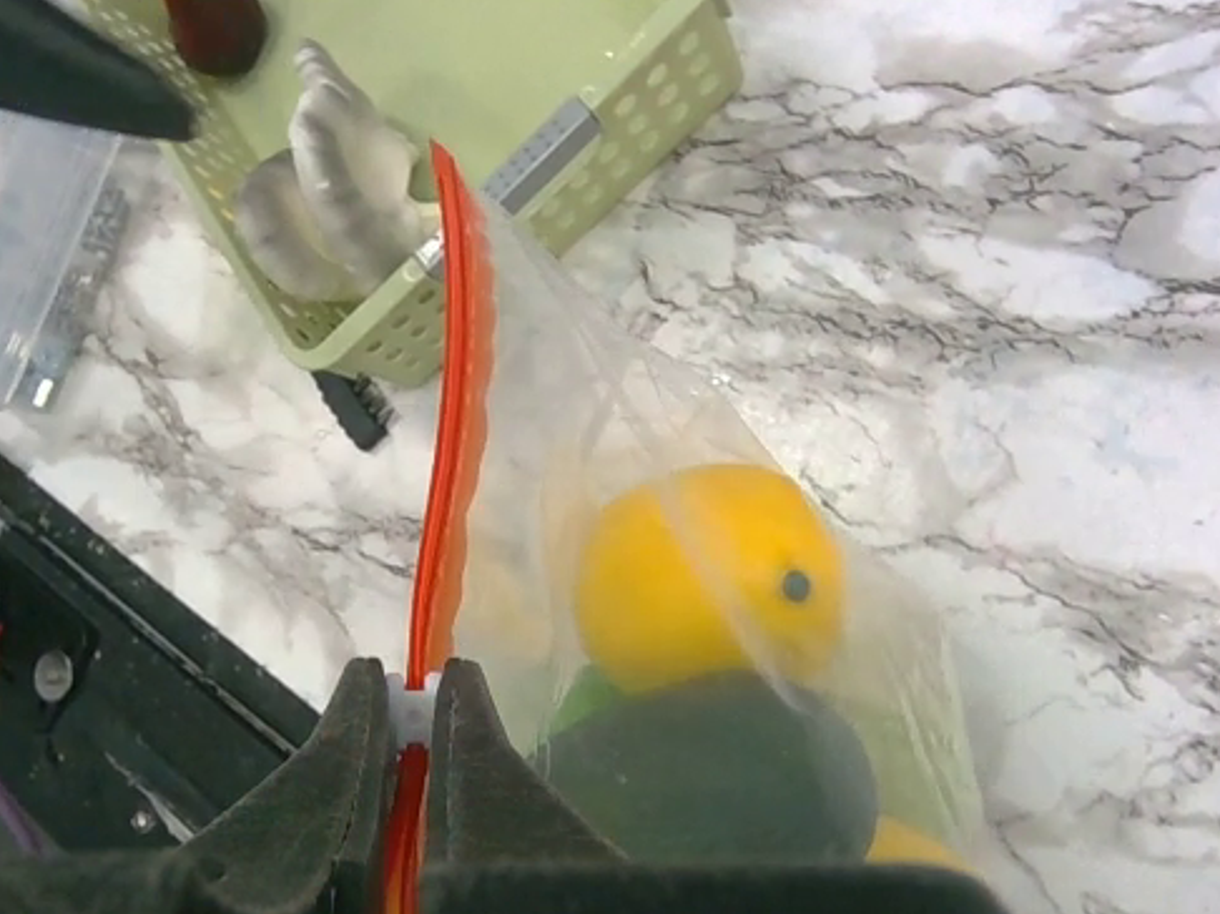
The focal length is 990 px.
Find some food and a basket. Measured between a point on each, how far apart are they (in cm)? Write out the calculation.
Food: at (217, 16), depth ≈ 48.7 cm
Basket: at (601, 79), depth ≈ 33.5 cm
Gap across the image ≈ 20.0 cm
Depth gap = 48.7 - 33.5 = 15.2 cm
Straight-line distance = √(gap across the image² + depth gap²) = √(20.0² + 15.2²) = 25.1 cm
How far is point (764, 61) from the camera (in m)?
0.390
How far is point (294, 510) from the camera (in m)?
0.483
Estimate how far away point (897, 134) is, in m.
0.363
